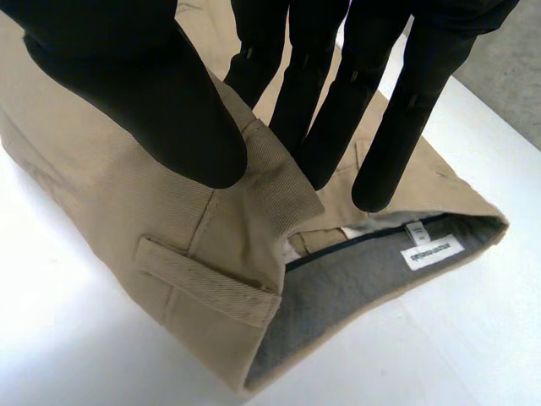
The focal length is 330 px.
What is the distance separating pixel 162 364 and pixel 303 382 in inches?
2.85

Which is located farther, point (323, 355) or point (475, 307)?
point (475, 307)

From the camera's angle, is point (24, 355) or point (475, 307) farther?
point (475, 307)

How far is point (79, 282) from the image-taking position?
16.4cm

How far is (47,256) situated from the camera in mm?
167

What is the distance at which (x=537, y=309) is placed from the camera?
276 millimetres

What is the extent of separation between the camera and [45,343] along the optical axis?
0.14 meters

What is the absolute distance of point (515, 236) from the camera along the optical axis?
34.2cm

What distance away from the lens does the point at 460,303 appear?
9.78 inches

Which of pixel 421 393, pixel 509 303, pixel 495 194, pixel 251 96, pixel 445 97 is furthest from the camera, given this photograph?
pixel 445 97

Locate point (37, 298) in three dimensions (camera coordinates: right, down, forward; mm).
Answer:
(-108, 46, 155)

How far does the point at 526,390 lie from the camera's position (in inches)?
8.79

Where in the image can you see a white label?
[428, 250]

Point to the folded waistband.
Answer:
(262,185)

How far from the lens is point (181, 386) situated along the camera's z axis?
15.2cm

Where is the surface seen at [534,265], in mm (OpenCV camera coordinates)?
(256, 62, 316)

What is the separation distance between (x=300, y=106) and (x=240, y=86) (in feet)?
0.09

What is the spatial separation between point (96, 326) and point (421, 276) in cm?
20.9

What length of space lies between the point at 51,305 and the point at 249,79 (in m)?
0.14
